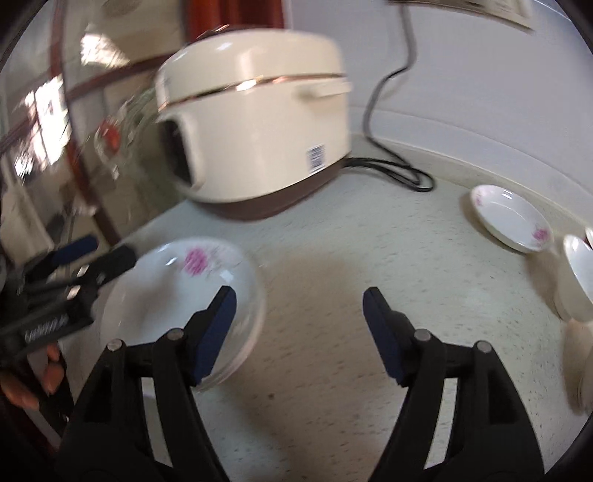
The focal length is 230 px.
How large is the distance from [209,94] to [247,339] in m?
0.20

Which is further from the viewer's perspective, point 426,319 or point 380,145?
point 380,145

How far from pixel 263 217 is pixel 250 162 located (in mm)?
82

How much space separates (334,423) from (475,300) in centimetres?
16.2

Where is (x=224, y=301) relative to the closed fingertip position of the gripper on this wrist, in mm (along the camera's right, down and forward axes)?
(-35, -6, -32)

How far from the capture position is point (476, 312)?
14.8 cm

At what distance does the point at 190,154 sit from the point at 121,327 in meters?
0.17

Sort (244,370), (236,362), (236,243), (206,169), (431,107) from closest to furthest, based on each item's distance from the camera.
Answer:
(236,362) → (244,370) → (206,169) → (236,243) → (431,107)

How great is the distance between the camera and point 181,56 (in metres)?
0.15

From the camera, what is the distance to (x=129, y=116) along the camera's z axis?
17.49 inches

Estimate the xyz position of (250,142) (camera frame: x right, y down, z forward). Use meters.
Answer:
(-0.045, -0.087, 0.202)

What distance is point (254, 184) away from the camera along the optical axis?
22.8 centimetres

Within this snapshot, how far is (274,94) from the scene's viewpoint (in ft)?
0.61

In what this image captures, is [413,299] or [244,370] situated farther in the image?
[413,299]

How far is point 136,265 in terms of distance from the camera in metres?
0.18

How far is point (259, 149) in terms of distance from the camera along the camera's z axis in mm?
210

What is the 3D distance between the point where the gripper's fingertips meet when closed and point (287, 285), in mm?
71

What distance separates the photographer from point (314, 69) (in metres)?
0.20

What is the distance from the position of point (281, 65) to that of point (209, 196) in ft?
0.51

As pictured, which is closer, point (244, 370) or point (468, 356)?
point (468, 356)

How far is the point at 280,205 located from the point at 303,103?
0.387 feet

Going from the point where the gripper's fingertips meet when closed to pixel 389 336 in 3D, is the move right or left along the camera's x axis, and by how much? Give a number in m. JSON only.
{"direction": "right", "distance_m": 0.034}

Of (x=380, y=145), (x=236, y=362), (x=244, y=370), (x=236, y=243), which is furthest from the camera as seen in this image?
(x=380, y=145)

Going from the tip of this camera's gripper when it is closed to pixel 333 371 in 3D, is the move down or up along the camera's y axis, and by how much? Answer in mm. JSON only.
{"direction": "down", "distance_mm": 59}

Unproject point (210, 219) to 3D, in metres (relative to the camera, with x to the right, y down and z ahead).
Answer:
(-0.117, -0.018, 0.290)

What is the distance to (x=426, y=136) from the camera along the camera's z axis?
1.055ft

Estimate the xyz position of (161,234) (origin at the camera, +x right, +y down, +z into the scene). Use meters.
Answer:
(-0.189, 0.002, 0.277)
